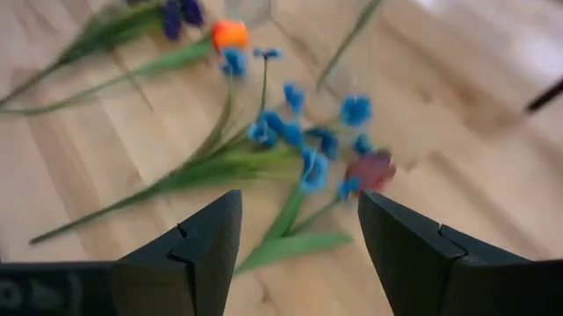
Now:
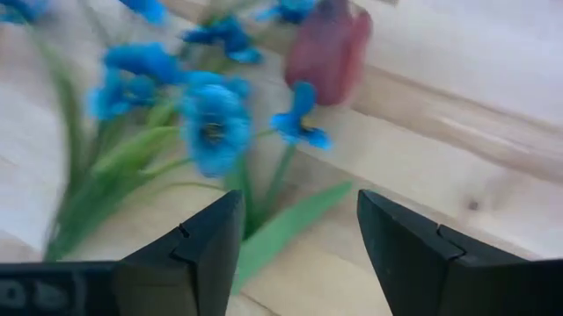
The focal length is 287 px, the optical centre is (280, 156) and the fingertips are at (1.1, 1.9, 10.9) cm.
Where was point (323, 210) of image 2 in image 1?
[332, 244]
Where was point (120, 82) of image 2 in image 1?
[263, 128]
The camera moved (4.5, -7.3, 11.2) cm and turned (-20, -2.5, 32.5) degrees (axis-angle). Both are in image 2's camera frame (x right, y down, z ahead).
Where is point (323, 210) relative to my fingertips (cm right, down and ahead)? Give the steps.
Match in image 1: (332, 244)
Lens distortion: small
Without the rotation = (332, 244) rotated by (20, 2.5, -32.5) degrees = (354, 103)
Disparity in y = 103 - 210 = -107 px
Pixels from centre = 103 - 156 = -53 px
Depth = (focal length * move down - pixels from centre * move ahead) / disparity = (287 * (-7.3) - (-53) * 11.2) / (-107) = (-2095.1 - (-593.6)) / (-107) = -1501.5 / (-107) = 14.0 cm
Right of the camera = (x - centre x) * depth / focal length = (323 - 280) * 14.0 / 287 = 2.1 cm
Down from the camera = (y - centre y) * depth / focal length = (210 - 156) * 14.0 / 287 = 2.6 cm
Offset = (right, down, depth) - fingertips = (2.1, 2.6, 14.0) - (1.1, 1.9, 10.9) = (1.0, 0.7, 3.1) cm
Is that point where the fingertips would close? no
